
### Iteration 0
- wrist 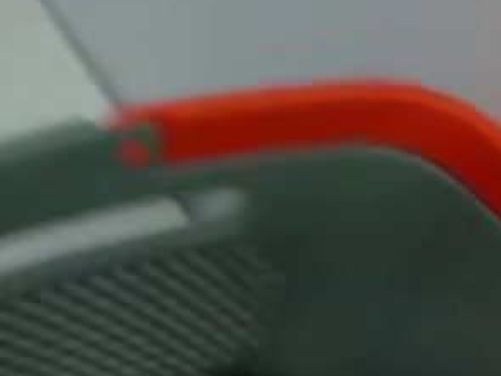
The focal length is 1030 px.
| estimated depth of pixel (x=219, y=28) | 54.1 cm |
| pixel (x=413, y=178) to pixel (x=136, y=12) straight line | 27.1 cm |

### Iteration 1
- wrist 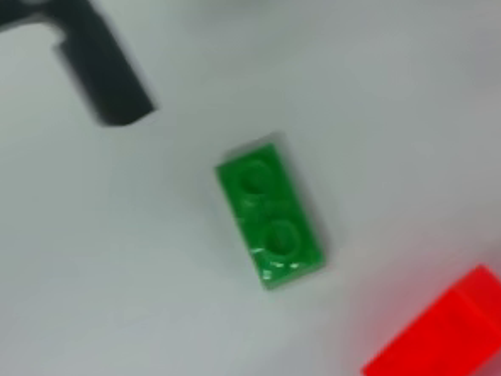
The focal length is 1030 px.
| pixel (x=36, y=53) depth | 27.2 cm |
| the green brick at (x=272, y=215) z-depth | 24.5 cm |
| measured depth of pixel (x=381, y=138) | 25.6 cm |
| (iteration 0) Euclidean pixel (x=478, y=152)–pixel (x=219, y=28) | 20.5 cm |

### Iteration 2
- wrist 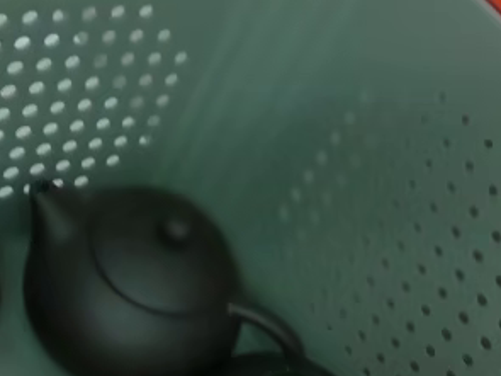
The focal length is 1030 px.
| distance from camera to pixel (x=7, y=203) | 37.1 cm |
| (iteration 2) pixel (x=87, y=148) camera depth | 37.0 cm |
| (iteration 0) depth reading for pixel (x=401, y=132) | 38.4 cm |
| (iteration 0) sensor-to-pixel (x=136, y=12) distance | 60.8 cm |
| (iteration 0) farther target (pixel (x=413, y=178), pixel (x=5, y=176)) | pixel (x=413, y=178) |
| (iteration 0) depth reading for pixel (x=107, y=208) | 34.4 cm |
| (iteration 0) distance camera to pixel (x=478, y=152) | 37.6 cm |
